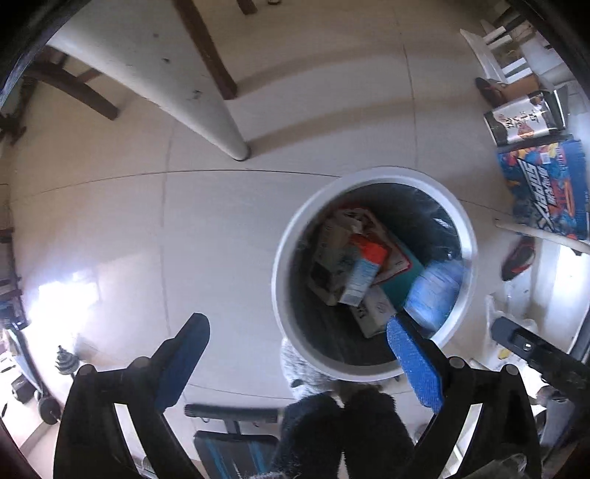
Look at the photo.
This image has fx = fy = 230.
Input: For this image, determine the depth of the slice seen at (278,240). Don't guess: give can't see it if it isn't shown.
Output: can't see it
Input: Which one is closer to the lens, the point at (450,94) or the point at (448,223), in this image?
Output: The point at (448,223)
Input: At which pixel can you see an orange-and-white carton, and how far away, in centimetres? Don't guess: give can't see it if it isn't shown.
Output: (363,271), 27.9 centimetres
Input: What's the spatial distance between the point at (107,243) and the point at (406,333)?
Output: 73.1 centimetres
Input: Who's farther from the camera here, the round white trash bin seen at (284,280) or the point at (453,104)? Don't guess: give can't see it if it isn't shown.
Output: The point at (453,104)
